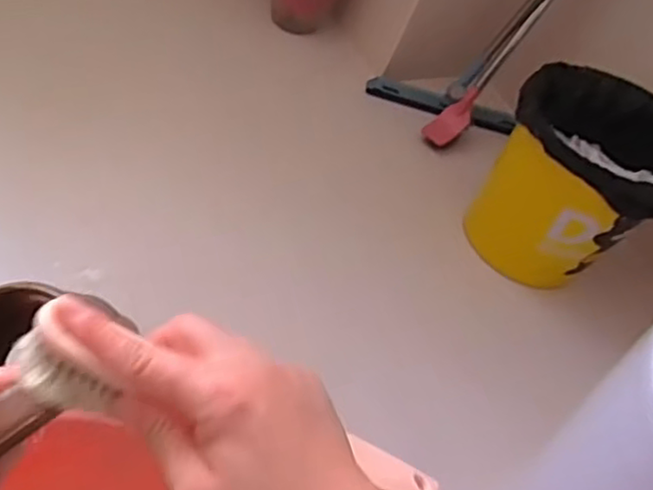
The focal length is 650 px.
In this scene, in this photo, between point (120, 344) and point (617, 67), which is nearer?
point (120, 344)

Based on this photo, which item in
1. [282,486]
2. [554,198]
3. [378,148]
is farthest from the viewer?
[378,148]

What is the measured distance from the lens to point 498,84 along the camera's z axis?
56.61 inches

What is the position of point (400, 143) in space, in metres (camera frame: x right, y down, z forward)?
(0.146, -0.222, 1.444)

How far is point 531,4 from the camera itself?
1383mm

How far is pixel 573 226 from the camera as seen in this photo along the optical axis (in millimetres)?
1111

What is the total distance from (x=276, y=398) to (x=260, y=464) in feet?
0.093

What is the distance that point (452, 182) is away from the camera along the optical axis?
4.734 feet

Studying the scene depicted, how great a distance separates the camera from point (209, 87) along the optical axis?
150.4 centimetres

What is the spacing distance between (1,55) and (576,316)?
1.312 meters

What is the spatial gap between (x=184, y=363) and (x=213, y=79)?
1.316 meters

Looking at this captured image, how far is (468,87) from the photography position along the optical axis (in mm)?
1455

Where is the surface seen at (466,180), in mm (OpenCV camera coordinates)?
(278, -141, 1447)

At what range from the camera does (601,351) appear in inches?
55.83

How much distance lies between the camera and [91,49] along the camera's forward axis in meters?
1.438

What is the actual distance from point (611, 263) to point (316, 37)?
0.773m

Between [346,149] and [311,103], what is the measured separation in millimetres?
133

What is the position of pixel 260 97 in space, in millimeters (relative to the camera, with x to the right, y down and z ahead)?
(-160, -349, 1517)

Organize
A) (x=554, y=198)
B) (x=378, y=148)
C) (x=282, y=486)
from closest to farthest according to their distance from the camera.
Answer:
(x=282, y=486), (x=554, y=198), (x=378, y=148)

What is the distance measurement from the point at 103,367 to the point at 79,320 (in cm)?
2.4

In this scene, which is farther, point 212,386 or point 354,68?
point 354,68

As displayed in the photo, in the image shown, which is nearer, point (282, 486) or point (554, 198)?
point (282, 486)

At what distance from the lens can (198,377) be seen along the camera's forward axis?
0.916ft
